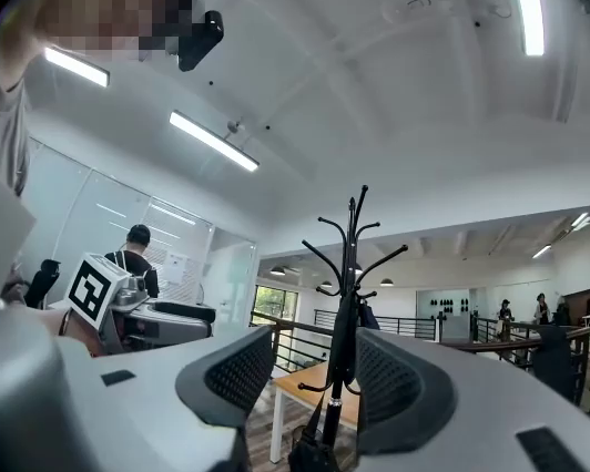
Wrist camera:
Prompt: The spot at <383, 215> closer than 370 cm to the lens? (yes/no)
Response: Yes.

